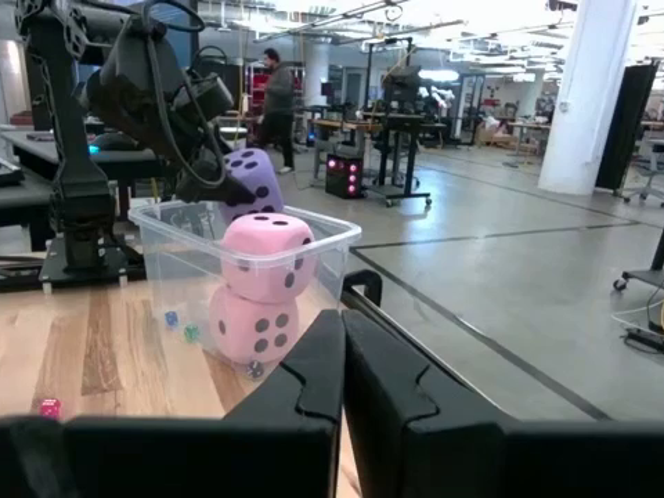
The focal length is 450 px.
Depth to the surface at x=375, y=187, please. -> Around 5.18 meters.
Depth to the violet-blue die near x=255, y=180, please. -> Around 0.54 meters.
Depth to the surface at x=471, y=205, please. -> Around 5.26 meters.
